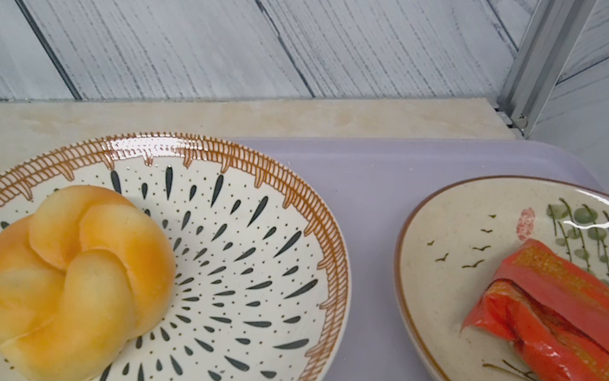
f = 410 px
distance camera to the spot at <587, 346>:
0.174 m.
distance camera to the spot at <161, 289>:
0.175 m.
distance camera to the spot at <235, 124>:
0.350 m.
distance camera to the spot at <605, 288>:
0.208 m.
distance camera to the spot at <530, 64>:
0.405 m.
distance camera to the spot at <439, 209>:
0.238 m.
